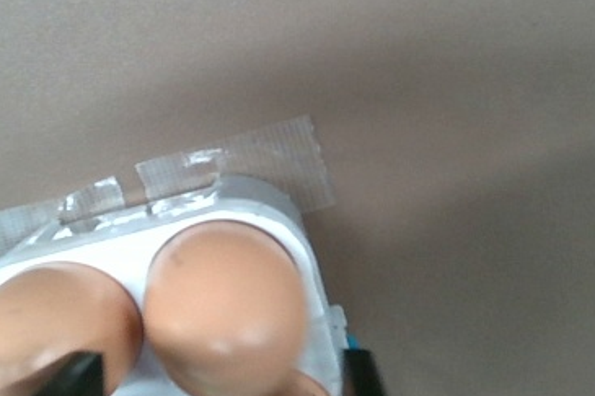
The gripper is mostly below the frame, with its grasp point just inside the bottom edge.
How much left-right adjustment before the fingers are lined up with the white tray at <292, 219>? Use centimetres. 2.0 cm to the right.
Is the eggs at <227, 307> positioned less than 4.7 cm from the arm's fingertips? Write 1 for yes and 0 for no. 1
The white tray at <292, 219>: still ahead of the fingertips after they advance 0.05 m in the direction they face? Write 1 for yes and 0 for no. 0
